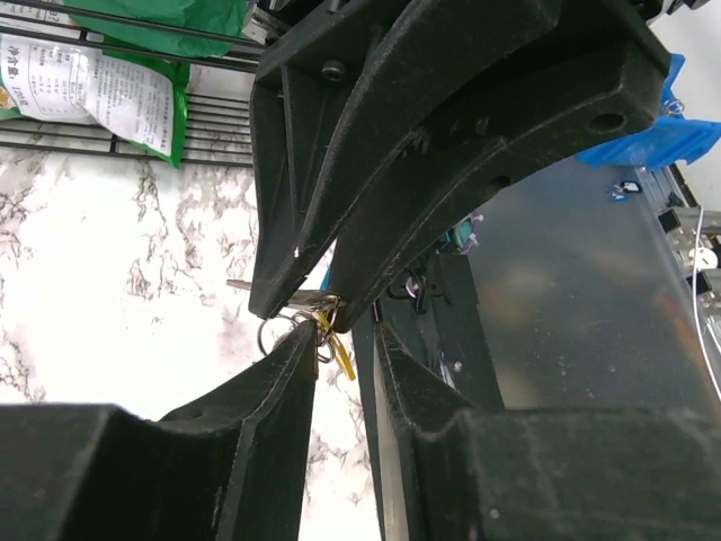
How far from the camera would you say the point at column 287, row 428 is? around 9.4 centimeters
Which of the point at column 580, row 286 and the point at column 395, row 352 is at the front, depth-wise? the point at column 395, row 352
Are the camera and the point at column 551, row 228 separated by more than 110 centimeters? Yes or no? no
